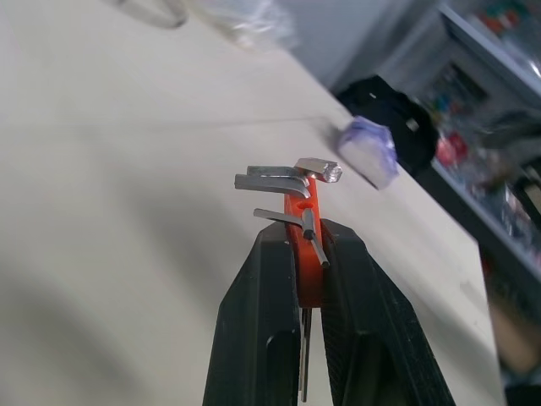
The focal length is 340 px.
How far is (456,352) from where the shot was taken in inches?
12.55

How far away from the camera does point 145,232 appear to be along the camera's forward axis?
183 mm

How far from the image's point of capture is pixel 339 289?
67mm

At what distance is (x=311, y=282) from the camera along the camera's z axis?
0.251ft

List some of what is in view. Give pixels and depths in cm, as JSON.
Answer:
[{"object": "holder", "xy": [305, 253], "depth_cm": 7.6}]

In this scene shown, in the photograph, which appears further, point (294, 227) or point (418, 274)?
point (418, 274)

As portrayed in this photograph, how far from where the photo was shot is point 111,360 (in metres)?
0.130

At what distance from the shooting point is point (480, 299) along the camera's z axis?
0.471 m

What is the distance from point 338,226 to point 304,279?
0.80 inches

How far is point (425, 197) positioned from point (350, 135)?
0.899ft

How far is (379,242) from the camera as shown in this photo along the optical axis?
1.222ft

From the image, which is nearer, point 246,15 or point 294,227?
point 294,227

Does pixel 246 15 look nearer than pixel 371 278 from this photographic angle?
No

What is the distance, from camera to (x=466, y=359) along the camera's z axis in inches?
12.63

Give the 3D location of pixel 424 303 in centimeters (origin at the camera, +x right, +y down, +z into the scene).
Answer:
(16.0, 10.0, 34.5)

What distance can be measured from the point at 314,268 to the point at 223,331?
25 mm

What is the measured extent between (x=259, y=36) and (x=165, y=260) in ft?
1.551

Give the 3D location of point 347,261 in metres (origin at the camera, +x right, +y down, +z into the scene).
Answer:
(0.017, 0.012, 0.073)
